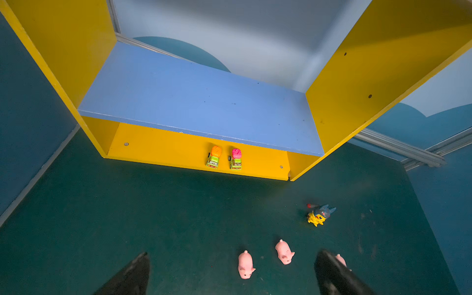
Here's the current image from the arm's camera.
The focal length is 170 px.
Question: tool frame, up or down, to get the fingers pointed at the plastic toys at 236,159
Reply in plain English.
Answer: Go down.

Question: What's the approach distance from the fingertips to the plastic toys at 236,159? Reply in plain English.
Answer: Approximately 0.320 m.

